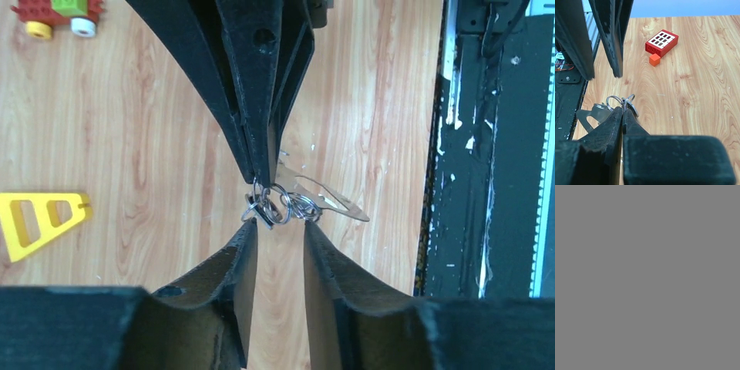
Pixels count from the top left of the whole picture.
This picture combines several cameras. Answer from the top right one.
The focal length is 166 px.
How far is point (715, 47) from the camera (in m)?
0.542
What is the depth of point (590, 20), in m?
0.690
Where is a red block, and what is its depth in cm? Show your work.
Pixel: (662, 41)
Endpoints: (654, 35), (668, 51)
Size in the image = √((668 - 654)² + (51 - 35)²) = 21 px
Actual size ≈ 7.1 cm
Distance = focal length · actual size / size in the image = 166 · 7.1 / 21 = 56.1 cm
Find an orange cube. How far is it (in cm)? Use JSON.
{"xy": [654, 60], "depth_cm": 49.7}
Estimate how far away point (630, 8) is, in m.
0.136
